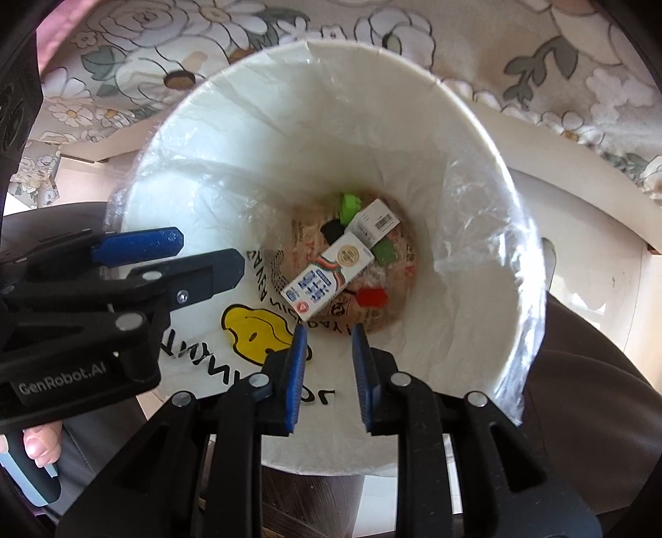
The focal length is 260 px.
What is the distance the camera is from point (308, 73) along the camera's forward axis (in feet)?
0.389

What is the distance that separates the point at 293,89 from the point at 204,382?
21.8 cm

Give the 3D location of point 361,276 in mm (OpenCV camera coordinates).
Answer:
(48, 8, 363)

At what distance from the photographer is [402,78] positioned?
0.306ft

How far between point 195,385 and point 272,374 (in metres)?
0.120

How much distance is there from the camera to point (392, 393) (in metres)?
0.073

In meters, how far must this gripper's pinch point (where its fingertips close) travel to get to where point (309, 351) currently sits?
0.147

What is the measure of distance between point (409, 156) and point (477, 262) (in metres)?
0.099

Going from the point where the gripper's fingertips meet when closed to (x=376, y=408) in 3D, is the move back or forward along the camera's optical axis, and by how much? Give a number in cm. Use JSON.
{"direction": "back", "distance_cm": 6.0}

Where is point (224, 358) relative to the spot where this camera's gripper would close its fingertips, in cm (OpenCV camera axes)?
(-9.1, 3.9, 7.0)

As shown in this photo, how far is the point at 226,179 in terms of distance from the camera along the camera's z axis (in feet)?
0.654

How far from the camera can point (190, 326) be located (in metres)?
0.187

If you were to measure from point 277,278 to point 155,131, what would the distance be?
24.4 centimetres

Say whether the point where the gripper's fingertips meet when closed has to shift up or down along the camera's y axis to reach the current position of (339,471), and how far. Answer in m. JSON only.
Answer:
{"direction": "down", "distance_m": 0.070}

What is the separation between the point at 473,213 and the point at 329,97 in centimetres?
11.8

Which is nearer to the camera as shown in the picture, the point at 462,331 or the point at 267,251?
the point at 462,331

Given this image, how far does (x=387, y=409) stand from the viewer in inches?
2.68

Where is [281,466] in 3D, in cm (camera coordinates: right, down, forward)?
(-2.7, 11.3, 11.3)

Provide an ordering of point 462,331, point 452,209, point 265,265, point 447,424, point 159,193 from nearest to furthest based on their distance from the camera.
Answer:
point 447,424, point 452,209, point 462,331, point 159,193, point 265,265

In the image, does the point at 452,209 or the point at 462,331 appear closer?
the point at 452,209

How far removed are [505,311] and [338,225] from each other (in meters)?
0.290

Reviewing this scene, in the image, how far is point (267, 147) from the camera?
0.647 feet

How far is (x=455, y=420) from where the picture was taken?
0.199ft

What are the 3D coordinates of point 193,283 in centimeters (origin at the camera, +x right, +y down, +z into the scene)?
(-4.9, 0.4, 8.3)

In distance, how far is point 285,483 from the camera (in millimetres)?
204

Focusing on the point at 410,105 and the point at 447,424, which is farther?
the point at 410,105

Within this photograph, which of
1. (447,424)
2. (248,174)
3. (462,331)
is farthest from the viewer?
(248,174)
